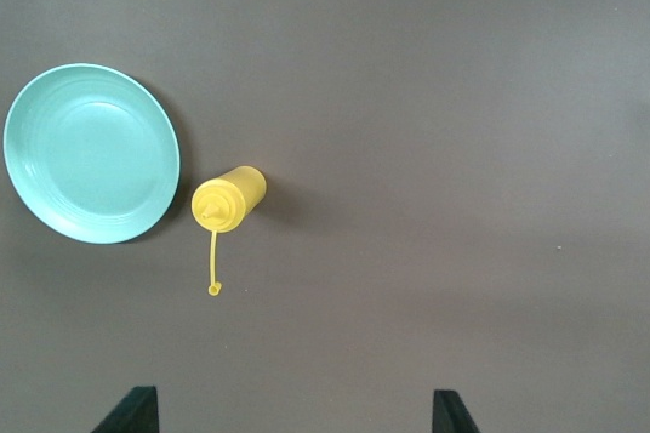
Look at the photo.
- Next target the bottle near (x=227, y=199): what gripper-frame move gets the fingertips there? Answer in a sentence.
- The bottle near (x=227, y=199) is 7.4 cm to the left, 5.7 cm up and 24.2 cm forward.
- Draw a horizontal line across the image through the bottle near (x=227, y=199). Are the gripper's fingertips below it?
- Yes.
